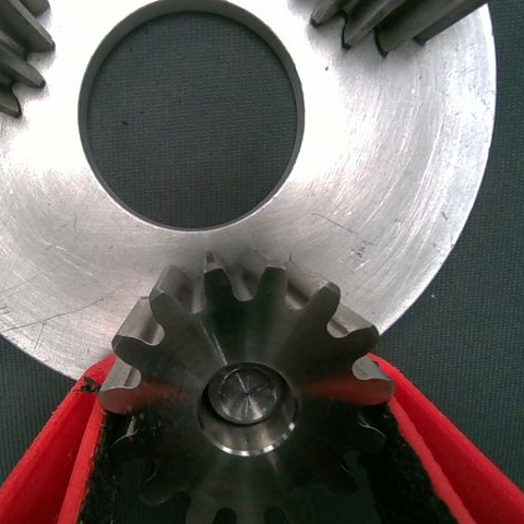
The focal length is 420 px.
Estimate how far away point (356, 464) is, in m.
0.091
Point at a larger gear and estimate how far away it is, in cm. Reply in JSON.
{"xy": [245, 379], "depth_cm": 7.2}
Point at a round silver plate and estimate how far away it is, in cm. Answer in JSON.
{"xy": [19, 223], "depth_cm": 9.8}
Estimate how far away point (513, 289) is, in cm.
10.9
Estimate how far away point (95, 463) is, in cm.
6.4
